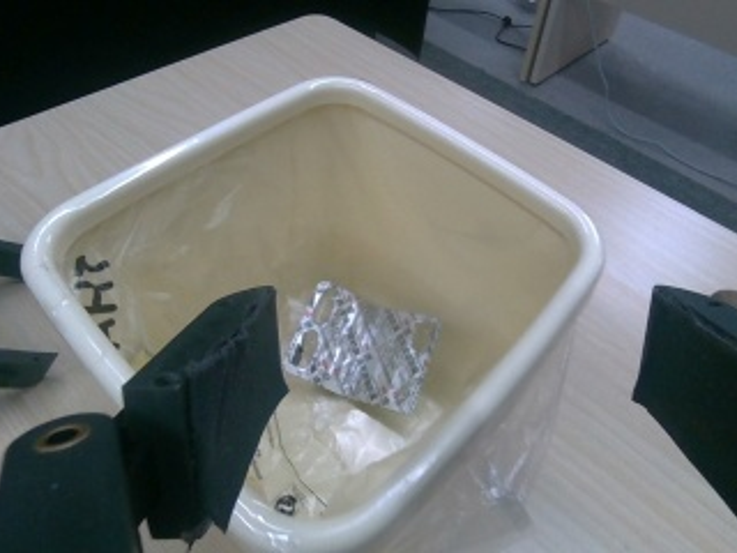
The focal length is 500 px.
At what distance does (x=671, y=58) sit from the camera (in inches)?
70.46

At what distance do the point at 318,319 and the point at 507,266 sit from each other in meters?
0.12

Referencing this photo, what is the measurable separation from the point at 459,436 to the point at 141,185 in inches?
5.86

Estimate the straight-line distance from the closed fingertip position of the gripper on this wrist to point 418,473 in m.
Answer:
0.05

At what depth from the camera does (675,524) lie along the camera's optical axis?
252mm

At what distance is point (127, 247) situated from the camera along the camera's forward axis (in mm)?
205

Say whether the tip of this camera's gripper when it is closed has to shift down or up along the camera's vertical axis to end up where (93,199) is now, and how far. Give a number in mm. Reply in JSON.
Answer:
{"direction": "up", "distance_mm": 34}

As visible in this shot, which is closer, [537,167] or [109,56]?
[537,167]

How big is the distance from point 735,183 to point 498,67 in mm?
846

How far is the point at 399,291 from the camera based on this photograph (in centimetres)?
29.7

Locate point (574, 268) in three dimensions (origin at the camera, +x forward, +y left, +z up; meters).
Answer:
(0.170, -0.073, 0.003)

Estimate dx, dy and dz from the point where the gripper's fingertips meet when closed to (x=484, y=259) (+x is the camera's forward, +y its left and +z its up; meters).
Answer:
(0.128, -0.038, 0.015)

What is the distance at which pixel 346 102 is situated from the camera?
9.29 inches

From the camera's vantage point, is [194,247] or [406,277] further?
[406,277]

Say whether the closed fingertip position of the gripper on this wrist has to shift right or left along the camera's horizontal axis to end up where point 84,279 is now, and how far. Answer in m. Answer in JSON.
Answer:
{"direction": "left", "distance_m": 0.118}

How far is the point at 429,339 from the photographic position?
288 millimetres

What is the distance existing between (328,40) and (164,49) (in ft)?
1.73

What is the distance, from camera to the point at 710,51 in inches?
72.11

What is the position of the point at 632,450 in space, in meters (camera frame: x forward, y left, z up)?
(0.276, -0.153, -0.101)

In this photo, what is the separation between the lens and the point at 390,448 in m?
0.27

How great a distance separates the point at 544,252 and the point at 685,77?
199.0 centimetres

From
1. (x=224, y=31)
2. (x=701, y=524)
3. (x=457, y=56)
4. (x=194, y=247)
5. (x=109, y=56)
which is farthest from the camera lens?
(x=457, y=56)

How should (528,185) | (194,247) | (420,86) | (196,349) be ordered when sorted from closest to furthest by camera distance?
1. (196,349)
2. (528,185)
3. (194,247)
4. (420,86)

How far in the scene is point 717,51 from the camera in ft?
6.02

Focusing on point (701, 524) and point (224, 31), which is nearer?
point (701, 524)

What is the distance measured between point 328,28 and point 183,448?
0.59 m

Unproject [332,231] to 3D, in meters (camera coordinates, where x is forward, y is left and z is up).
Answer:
(0.294, 0.020, 0.026)
